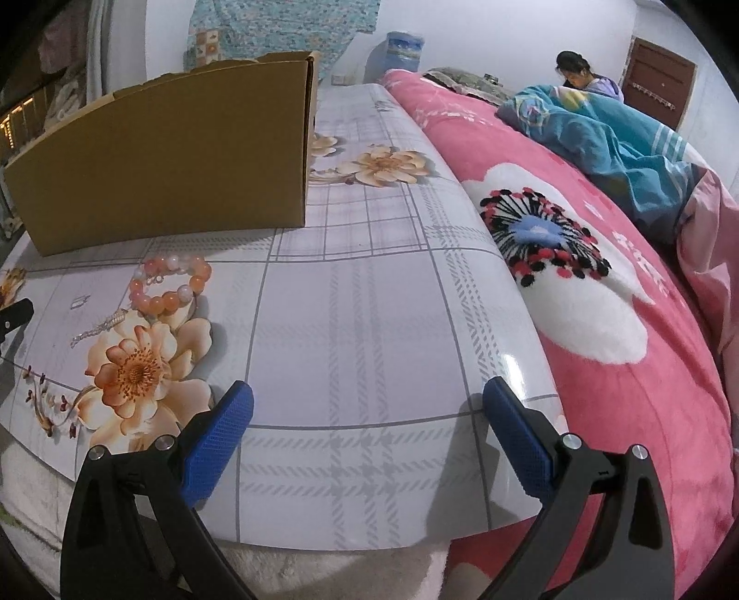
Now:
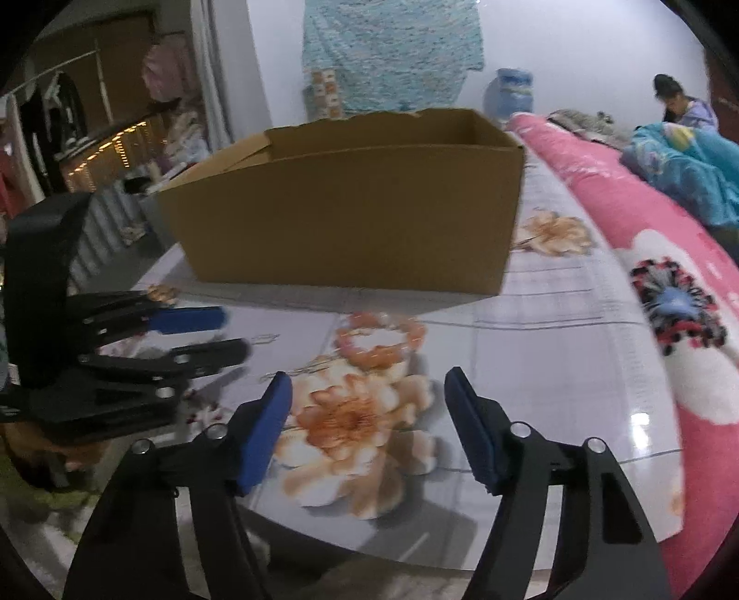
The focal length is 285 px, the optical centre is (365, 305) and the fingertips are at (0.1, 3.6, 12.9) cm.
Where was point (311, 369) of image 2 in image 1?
[108, 325]
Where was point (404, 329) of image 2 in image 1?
[192, 271]
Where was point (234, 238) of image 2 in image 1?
[56, 204]
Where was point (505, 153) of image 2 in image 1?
[287, 65]
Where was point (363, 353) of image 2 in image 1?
[148, 300]
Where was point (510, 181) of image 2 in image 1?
[295, 96]
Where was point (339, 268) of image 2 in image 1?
[140, 217]
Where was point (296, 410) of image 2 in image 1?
[96, 369]
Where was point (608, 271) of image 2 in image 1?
[442, 198]
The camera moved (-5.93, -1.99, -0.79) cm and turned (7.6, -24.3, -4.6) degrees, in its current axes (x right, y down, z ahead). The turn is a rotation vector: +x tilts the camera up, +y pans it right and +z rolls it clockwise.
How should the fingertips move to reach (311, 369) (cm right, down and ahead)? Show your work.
Same point in image 1: (108, 325)
Lens distortion: too large to triangulate
Depth by eye ≈ 18.0 cm
Right of the camera ≈ -3.5 cm
Down from the camera ≈ 4.2 cm
Offset = (right, down, depth) − fingertips = (-3.5, 4.2, 18.0) − (0.1, 3.6, 12.9) = (-3.6, 0.6, 5.1) cm
If I closed now, would that point be between the fingertips? no
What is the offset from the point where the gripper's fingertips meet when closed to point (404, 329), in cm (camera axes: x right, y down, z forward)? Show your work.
Same point in image 1: (192, 271)
Lens distortion: too large to triangulate
Depth by eye ≈ 19.1 cm
Right of the camera = (x − centre x) × depth / focal length = (404 − 365) × 19.1 / 285 = 2.6 cm
Down from the camera = (y − centre y) × depth / focal length = (329 − 305) × 19.1 / 285 = 1.6 cm
Offset = (right, down, depth) − fingertips = (2.6, 1.6, 19.1) − (0.1, 3.6, 12.9) = (2.5, -2.0, 6.2) cm
If I closed now, would that point be between the fingertips? no
